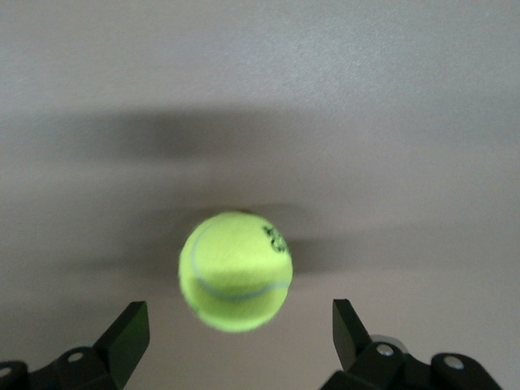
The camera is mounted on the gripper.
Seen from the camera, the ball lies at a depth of 173mm.
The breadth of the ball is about 67mm.
